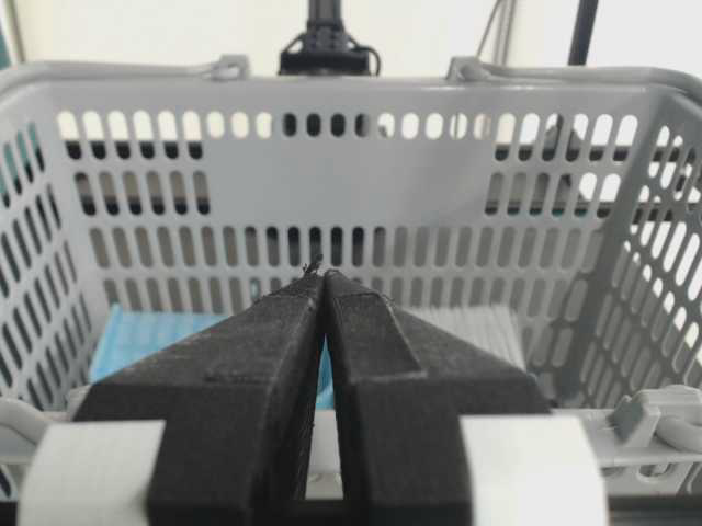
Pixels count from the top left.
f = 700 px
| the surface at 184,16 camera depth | 0.922 meters |
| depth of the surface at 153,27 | 0.931 meters |
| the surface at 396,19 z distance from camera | 0.922 meters |
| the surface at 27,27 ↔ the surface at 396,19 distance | 0.494 meters |
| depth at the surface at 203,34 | 0.934 meters |
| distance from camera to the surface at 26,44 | 0.943 meters |
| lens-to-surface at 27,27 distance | 0.932 meters |
